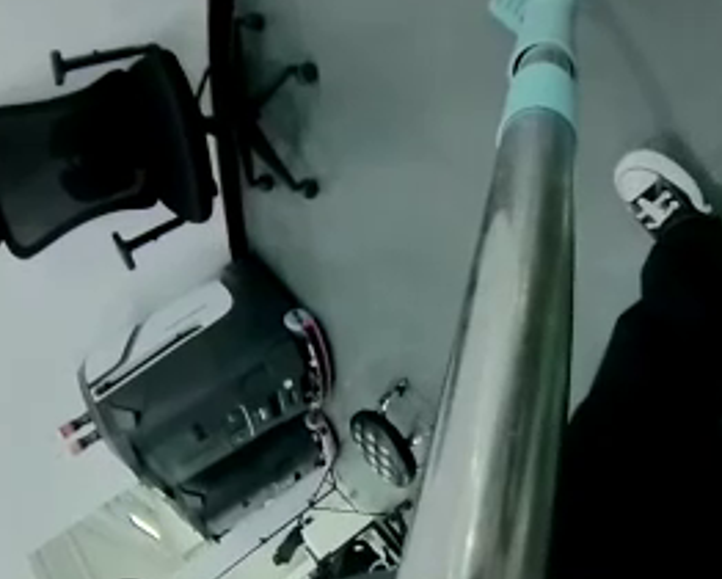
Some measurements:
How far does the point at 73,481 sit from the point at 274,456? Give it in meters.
1.365 m
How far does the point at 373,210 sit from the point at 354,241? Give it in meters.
0.176 m
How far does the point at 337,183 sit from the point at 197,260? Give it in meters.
1.046 m
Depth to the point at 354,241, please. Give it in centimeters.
143.2 cm
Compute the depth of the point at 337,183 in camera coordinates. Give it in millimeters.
1375 mm
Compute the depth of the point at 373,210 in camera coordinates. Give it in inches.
50.6 in
